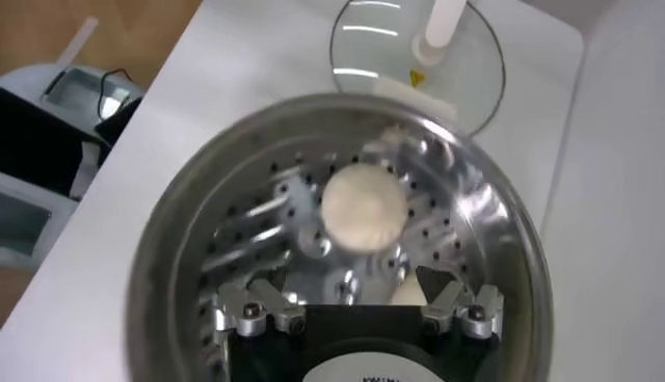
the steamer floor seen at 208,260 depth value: 29.1 cm
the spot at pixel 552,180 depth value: 52.2 cm
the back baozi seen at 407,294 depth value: 29.0 cm
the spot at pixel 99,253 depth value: 41.0 cm
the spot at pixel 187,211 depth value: 26.5 cm
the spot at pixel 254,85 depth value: 48.3 cm
